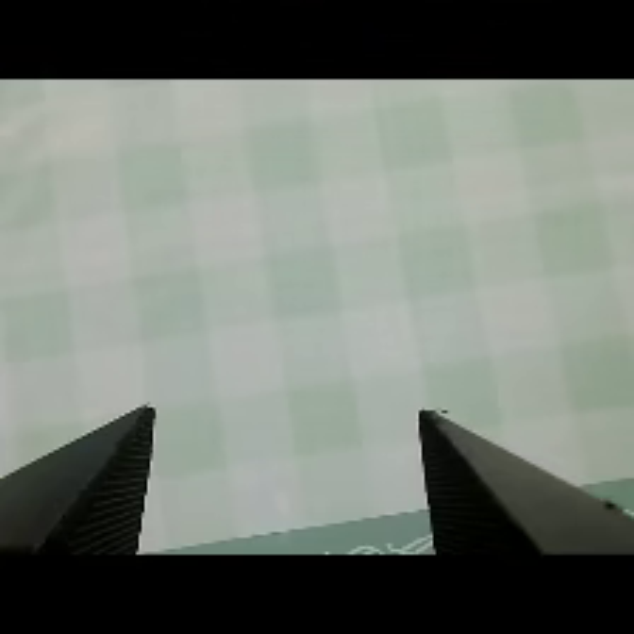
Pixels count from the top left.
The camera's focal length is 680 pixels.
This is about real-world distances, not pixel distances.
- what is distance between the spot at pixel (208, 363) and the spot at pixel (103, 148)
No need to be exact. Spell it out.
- fourteen centimetres
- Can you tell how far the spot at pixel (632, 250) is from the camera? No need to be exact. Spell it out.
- thirty-nine centimetres
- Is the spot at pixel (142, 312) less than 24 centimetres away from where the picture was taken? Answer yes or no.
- no
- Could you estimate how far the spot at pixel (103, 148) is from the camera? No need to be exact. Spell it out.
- forty-one centimetres
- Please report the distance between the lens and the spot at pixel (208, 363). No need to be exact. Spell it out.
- thirty-nine centimetres
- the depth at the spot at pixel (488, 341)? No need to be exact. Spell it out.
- thirty-eight centimetres
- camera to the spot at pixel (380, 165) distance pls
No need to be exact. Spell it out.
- forty centimetres
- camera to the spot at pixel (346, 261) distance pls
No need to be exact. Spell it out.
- thirty-nine centimetres
